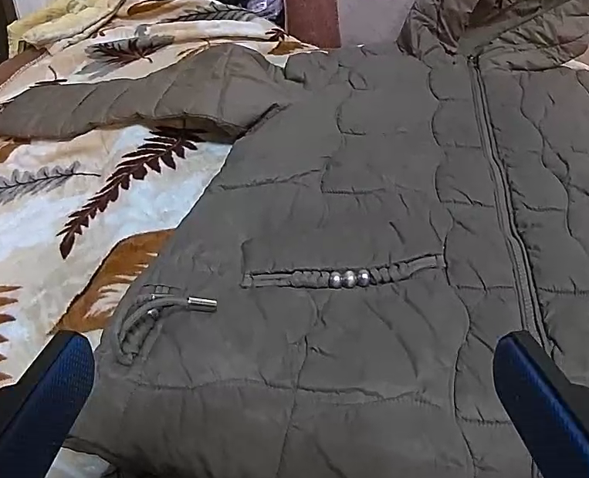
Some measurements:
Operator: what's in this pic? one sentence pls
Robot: A grey-brown quilted jacket is laid out on a leaf-patterned blanket, with two dark blue gripper fingers at the bottom edges.
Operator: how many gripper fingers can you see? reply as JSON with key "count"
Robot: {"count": 2}
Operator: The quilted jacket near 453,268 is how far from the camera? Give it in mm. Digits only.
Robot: 315
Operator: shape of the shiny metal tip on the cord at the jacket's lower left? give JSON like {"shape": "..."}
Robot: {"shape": "cylinder"}
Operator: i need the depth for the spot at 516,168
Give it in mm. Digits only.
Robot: 408
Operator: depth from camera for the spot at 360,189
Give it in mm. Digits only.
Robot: 390
